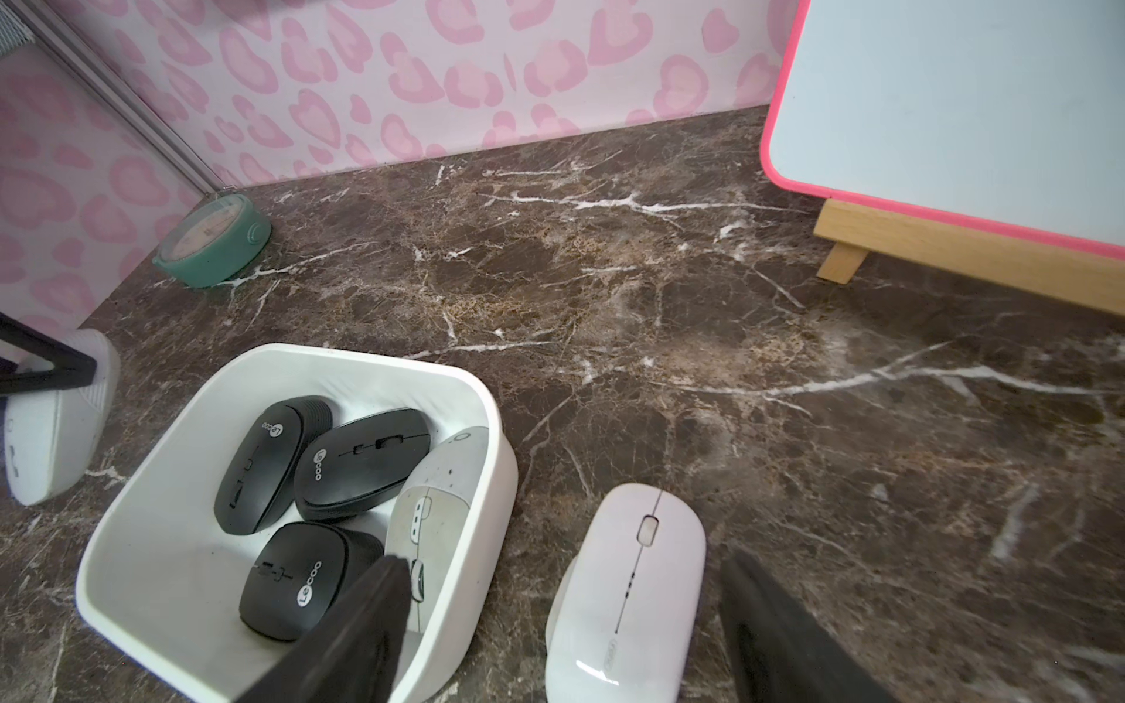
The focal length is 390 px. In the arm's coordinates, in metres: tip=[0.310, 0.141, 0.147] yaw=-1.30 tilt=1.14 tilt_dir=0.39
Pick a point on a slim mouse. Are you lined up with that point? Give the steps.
Slim mouse: at (627, 584)
Where the gripper would land if lowered straight down: (620, 626)
Error right in the image ≈ 0.005 m
Error up in the image ≈ 0.015 m
Image right, in the arm's axes = (cos(yaw), sin(yaw)) = (cos(-1.30), sin(-1.30)) = (0.267, -0.964)
Image up, in the arm's axes = (-sin(yaw), cos(yaw)) = (0.964, 0.267)
Move = error right × image right + error up × image up = 0.005 × (0.267, -0.964) + 0.015 × (0.964, 0.267) = (0.016, -0.001) m
New position = tip + move = (0.310, 0.141) + (0.016, -0.001) = (0.326, 0.140) m
Length of the move = √(0.016² + (-0.001)²) = 0.016 m
Lined up (within 0.02 m)? 0.016 < 0.02, so yes
